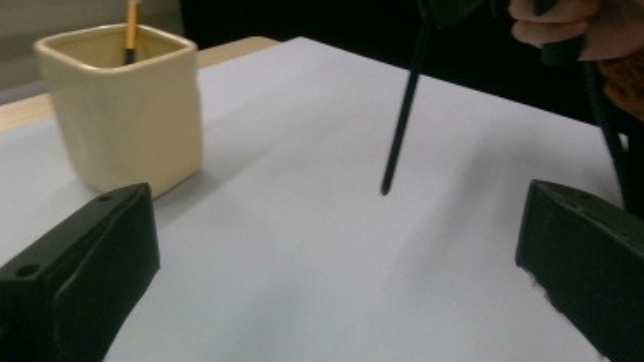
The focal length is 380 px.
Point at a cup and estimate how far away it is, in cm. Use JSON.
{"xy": [126, 107], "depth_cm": 23.2}
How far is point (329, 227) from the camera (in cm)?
28.7
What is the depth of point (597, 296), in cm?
6.8
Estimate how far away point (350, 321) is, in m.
0.223
